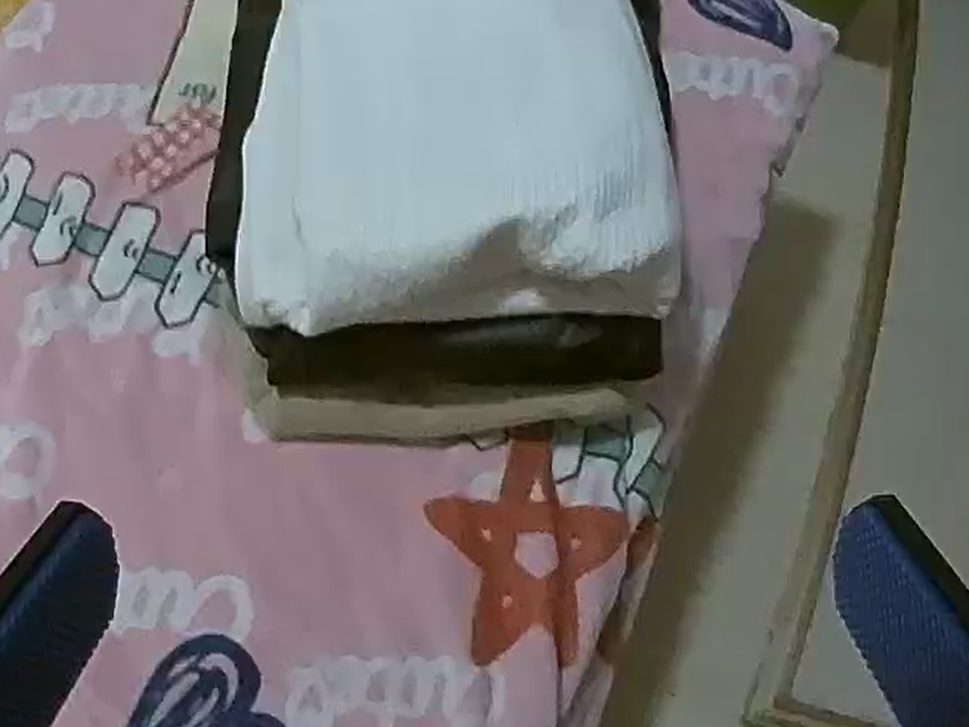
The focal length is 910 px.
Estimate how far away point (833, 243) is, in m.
1.297
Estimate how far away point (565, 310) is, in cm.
52.5
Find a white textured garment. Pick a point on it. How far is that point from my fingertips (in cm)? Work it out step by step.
Where the fingertips would meet: pixel (463, 494), depth ≈ 13.1 cm
White textured garment: pixel (453, 145), depth ≈ 51.5 cm
Forward = object depth - fingertip depth = 51.5 - 13.1 = 38.4 cm
Right of the fingertips ≈ -0.7 cm
Down from the fingertips ≈ -9.8 cm
Straight-line distance = sqrt(forward^2 + right^2 + down^2) = sqrt(38.4^2 + (-0.7)^2 + (-9.8)^2) = 39.6 cm
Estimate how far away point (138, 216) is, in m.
0.675
